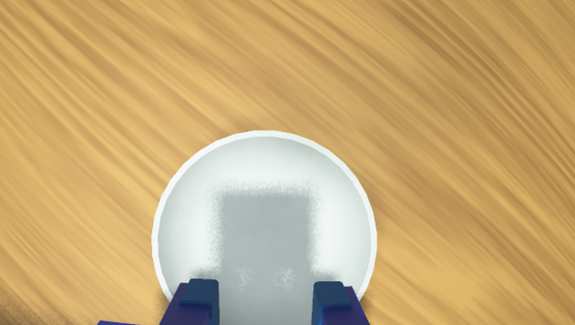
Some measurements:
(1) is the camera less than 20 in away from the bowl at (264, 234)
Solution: yes
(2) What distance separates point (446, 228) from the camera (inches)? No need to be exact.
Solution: 9 in.
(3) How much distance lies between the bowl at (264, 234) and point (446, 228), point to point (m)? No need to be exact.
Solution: Straight line: 0.11 m.
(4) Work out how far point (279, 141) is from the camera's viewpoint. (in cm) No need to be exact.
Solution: Looks like 20 cm.
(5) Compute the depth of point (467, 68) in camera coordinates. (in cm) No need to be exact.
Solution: I'd say 24 cm.
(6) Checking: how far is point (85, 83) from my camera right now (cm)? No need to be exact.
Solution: The camera is 21 cm from point (85, 83).
